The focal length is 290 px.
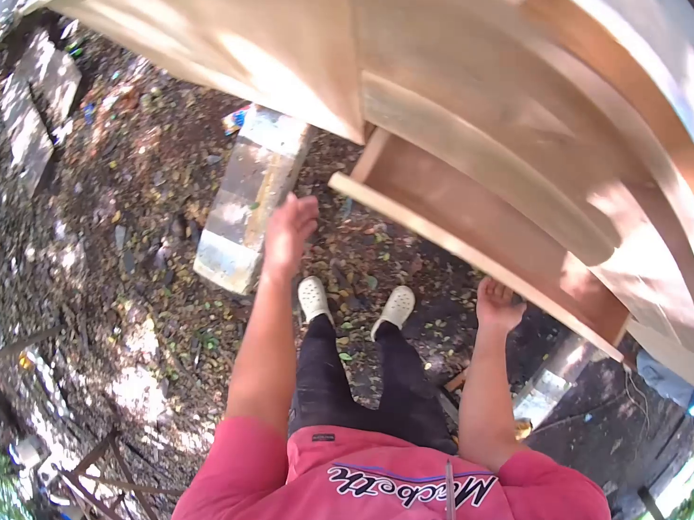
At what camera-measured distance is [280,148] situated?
763 millimetres

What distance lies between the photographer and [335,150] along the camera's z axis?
42.77 inches

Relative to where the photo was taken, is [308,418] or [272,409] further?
[308,418]

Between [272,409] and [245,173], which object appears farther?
[245,173]

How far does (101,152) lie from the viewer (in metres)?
1.10

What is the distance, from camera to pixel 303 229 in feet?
1.82

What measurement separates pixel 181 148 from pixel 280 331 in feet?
3.83

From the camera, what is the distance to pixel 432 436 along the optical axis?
0.51m

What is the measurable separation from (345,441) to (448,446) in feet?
0.75

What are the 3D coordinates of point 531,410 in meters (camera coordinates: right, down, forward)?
(0.724, 0.586, 0.849)

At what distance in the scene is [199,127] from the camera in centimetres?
110.9

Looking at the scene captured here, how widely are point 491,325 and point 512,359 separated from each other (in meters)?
0.97

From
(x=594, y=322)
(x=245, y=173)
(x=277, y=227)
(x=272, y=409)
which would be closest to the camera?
(x=272, y=409)

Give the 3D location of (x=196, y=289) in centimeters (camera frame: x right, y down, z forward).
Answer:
(-70.7, 13.8, 122.7)

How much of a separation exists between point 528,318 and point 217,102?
181.4 cm

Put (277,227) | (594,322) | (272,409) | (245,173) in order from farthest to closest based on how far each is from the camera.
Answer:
(245,173) > (594,322) > (277,227) > (272,409)

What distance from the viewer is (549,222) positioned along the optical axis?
0.34m

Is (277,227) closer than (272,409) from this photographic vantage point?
No

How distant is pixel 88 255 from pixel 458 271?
6.683 ft

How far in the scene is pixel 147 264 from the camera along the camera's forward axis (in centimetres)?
121.4

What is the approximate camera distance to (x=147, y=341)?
4.232 feet

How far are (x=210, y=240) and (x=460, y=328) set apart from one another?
3.636 ft

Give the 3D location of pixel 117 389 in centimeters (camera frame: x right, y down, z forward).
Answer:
(-153.0, 86.6, 133.3)
